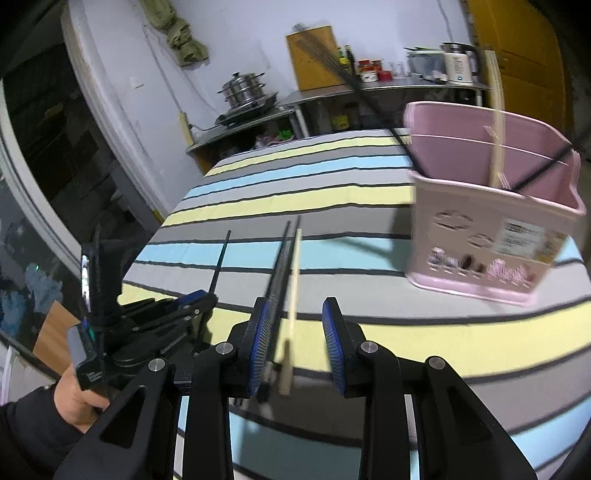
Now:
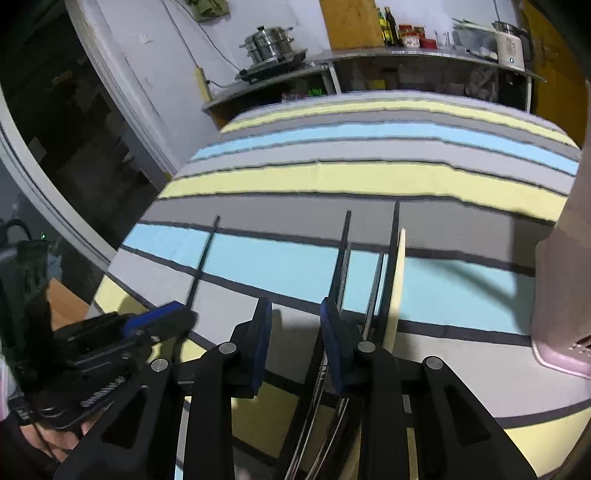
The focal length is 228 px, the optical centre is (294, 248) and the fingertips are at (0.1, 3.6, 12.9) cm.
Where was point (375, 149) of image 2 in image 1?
[311, 181]
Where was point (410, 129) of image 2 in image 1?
[337, 164]
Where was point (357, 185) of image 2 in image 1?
[295, 206]
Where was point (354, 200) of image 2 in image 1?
[292, 214]
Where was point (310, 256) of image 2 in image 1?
[266, 247]
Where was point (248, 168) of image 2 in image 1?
[229, 202]
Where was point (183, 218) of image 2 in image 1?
[185, 237]
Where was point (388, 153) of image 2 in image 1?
[318, 183]
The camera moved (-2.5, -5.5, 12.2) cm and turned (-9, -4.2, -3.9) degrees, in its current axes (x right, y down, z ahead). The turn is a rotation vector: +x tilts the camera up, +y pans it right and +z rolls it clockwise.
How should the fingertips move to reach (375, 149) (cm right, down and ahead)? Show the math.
Same point in image 1: (311, 181)
Lens distortion: too large to triangulate
Depth ≈ 22.0 cm
Right of the camera ≈ 8.8 cm
Down from the camera ≈ -10.8 cm
Offset = (right, down, depth) − fingertips = (8.8, -10.8, 22.0) − (0.1, 3.6, 12.9) = (8.7, -14.4, 9.1) cm
Would closing now pinch that exact spot? no
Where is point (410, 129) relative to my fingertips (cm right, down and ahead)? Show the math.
Same point in image 1: (337, 164)
Lens distortion: too large to triangulate
Depth ≈ 22.7 cm
Right of the camera ≈ 14.4 cm
Down from the camera ≈ -14.7 cm
Offset = (right, down, depth) − fingertips = (14.4, -14.7, 22.7) − (0.1, 3.6, 12.9) = (14.3, -18.3, 9.8) cm
Would closing now pinch that exact spot? no
